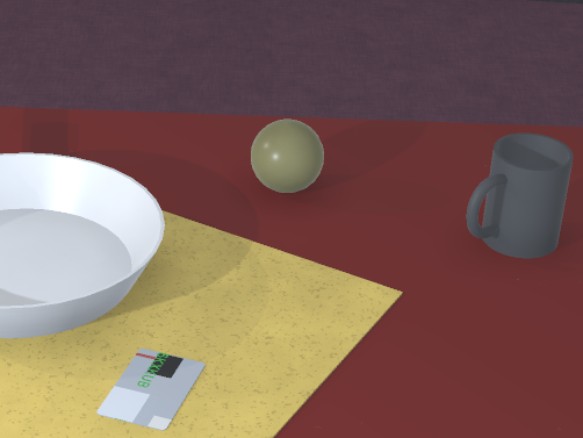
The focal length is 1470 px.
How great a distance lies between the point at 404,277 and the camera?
4.074ft

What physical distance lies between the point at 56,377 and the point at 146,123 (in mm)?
416

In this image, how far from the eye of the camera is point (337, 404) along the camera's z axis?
1.09 m

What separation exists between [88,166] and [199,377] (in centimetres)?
26.6

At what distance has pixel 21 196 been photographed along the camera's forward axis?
129.1cm

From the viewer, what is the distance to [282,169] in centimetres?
131.1

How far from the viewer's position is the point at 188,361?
1.12 metres

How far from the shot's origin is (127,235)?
1251 millimetres

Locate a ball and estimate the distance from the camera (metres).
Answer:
(287,156), 1.308 metres

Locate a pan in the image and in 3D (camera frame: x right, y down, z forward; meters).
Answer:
(12, 234), at (-0.239, 0.013, 1.255)

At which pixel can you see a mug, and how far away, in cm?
[523,195], 124.7 cm

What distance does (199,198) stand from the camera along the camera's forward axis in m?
1.33

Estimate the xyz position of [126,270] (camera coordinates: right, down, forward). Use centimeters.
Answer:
(-13.7, 4.2, 121.7)

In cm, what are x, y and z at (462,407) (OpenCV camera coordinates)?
(12.7, 14.0, 109.5)

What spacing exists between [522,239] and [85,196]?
0.38 meters

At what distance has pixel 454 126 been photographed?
1.48 metres
